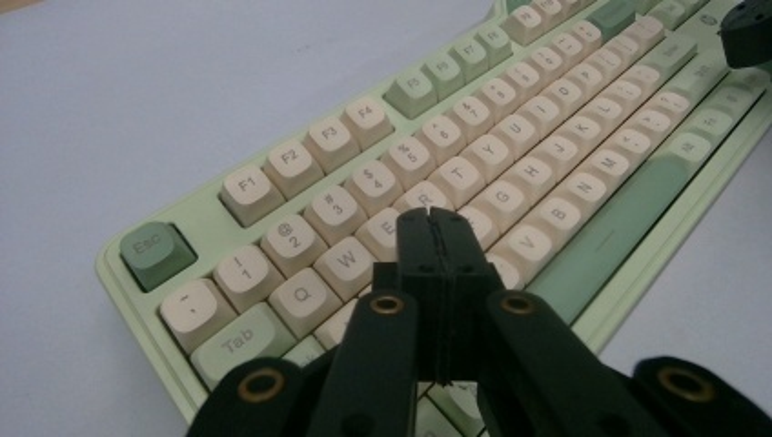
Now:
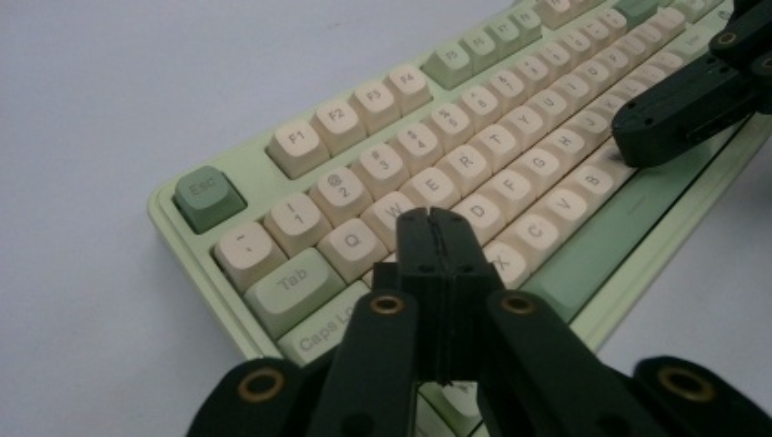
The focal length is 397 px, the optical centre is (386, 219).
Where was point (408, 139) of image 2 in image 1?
[364, 179]
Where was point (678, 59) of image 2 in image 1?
[654, 72]
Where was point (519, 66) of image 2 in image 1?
[485, 90]
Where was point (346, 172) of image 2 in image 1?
[298, 219]
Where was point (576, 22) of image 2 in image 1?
[547, 38]
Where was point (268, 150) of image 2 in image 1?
[221, 196]
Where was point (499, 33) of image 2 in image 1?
[465, 56]
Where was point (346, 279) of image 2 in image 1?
[297, 334]
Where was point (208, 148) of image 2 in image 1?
[171, 187]
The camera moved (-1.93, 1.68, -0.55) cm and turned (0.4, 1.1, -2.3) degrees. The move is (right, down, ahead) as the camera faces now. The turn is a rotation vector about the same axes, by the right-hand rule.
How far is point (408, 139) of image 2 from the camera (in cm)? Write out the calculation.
Match in image 1: (364, 179)
Lens distortion: small
Without the rotation = (364, 179) rotated by (-0.4, -1.1, 2.3) degrees = (358, 181)
Parallax in x = 358 - 408 = -50 px
Pixels from centre = 358 - 386 = -28 px
Depth = (focal length * move right - pixels from centre * move ahead) / parallax = (397 * (-1.93) - (-28) * (-0.55)) / (-50) = (-766.21 - 15.4) / (-50) = -781.61 / (-50) = 15.6 cm
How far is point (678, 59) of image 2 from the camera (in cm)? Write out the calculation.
Match in image 1: (654, 72)
Lens distortion: small
Without the rotation = (654, 72) rotated by (-0.4, -1.1, 2.3) degrees = (648, 88)
Parallax in x = 648 - 678 = -30 px
Pixels from centre = 648 - 386 = 262 px
Depth = (focal length * move right - pixels from centre * move ahead) / parallax = (397 * (-1.93) - 262 * (-0.55)) / (-30) = (-766.21 - (-144.1)) / (-30) = -622.11 / (-30) = 20.7 cm
